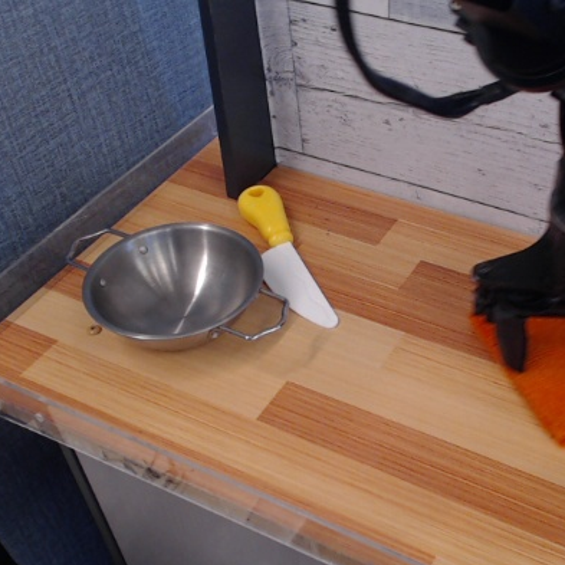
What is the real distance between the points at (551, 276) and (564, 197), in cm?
4.7
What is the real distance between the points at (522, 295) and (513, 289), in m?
0.006
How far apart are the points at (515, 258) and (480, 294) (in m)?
0.024
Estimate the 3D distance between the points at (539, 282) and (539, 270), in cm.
0.8
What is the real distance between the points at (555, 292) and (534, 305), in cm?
2.0
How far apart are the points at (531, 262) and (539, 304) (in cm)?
2.2
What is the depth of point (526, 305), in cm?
43.4
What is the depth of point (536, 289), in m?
0.417
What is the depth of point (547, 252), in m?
0.430
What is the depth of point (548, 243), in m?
0.433
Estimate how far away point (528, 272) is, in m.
0.422
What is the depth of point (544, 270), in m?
0.422
